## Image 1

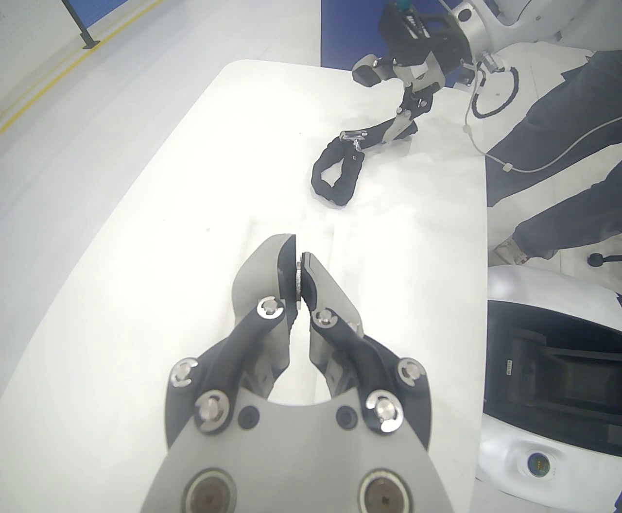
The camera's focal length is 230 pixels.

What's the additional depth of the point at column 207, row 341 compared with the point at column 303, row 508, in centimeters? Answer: I'd say 25.9 centimetres.
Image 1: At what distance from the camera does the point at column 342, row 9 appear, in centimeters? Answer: It's 56.7 centimetres away.
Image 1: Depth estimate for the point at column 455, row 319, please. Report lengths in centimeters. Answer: 29.7 centimetres, roughly.
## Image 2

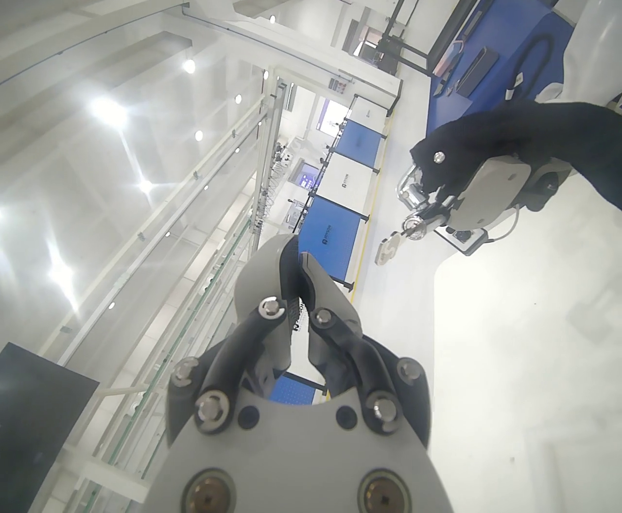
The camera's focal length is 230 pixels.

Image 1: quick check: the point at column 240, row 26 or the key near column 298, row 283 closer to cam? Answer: Looks like the key near column 298, row 283.
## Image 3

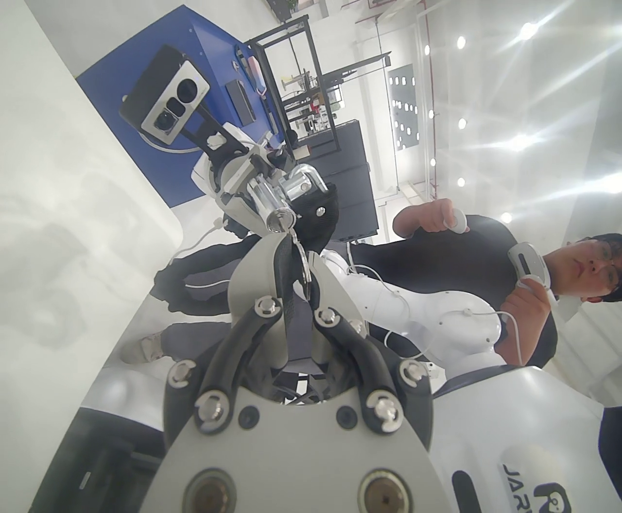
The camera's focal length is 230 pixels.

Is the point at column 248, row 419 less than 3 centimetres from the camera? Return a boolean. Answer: false
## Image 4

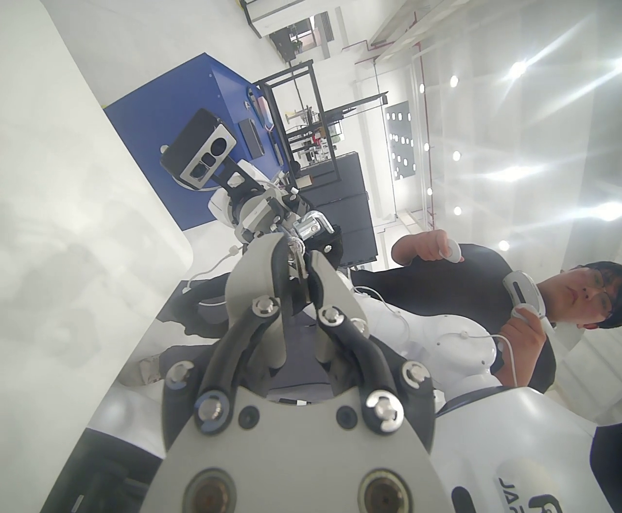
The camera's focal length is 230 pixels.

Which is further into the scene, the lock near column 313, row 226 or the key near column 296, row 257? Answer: The farther one is the lock.
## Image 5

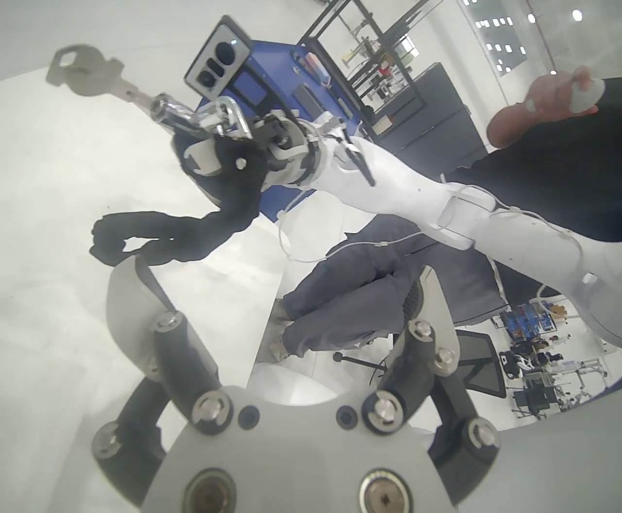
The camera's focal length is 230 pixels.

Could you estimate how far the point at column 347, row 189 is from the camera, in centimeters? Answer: About 34.9 centimetres.
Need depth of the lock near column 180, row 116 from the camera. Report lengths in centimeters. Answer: Depth: 13.5 centimetres.
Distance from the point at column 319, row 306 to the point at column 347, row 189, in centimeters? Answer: My estimate is 74.2 centimetres.
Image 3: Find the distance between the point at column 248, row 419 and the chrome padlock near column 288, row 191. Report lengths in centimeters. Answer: I get 13.8 centimetres.
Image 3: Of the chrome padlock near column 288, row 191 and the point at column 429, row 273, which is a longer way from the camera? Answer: The point at column 429, row 273 is further.
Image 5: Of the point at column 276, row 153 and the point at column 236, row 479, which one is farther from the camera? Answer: That's the point at column 276, row 153.
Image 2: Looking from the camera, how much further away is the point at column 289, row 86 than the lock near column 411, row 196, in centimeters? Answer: Estimated 603.0 centimetres.
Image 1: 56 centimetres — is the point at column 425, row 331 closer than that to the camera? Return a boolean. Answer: true
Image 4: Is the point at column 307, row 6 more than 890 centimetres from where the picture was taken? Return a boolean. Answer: false
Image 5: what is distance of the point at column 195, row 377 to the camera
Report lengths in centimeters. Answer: Looks like 7.1 centimetres.
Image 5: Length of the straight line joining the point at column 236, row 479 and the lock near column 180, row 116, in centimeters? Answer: My estimate is 16.9 centimetres.
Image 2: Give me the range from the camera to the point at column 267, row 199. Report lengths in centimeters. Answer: Approximately 686.5 centimetres.
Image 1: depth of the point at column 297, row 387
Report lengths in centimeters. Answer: 27.1 centimetres or so.
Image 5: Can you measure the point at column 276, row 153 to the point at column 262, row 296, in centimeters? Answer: Around 35.8 centimetres, point to point.
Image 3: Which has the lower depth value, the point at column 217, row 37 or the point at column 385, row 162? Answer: I'd say the point at column 217, row 37.
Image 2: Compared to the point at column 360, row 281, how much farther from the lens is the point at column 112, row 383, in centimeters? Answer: I'd say 141.7 centimetres.
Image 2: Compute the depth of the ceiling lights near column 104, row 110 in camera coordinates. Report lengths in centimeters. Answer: About 370.4 centimetres.
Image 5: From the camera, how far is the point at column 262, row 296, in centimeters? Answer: It's about 50.1 centimetres away.
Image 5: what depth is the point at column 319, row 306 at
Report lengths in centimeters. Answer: The depth is 101.9 centimetres.
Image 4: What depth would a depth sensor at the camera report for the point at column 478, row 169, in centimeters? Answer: Maybe 491.9 centimetres.
